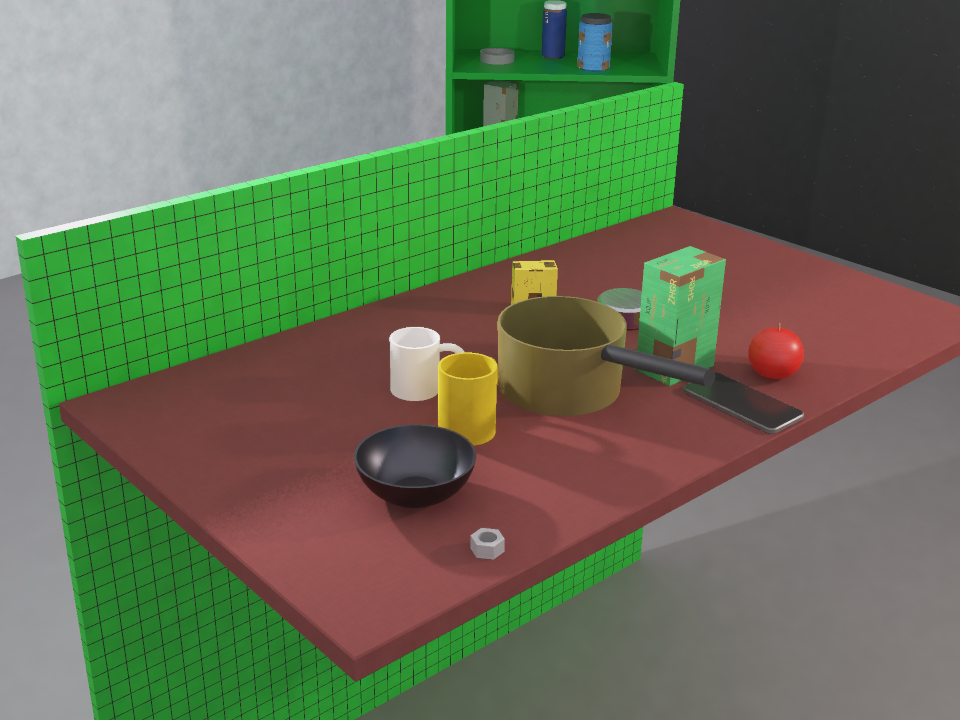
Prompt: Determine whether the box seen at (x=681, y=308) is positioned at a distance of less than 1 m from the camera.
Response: no

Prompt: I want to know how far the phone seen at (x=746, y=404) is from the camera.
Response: around 1.63 m

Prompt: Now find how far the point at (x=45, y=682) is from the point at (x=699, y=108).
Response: around 3.12 m

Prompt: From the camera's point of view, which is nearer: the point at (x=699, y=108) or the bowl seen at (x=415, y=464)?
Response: the bowl seen at (x=415, y=464)

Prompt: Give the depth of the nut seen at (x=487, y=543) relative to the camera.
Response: around 1.32 m

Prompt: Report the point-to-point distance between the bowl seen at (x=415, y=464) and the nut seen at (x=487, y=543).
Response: around 0.19 m

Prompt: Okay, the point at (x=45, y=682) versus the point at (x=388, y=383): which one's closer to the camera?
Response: the point at (x=388, y=383)

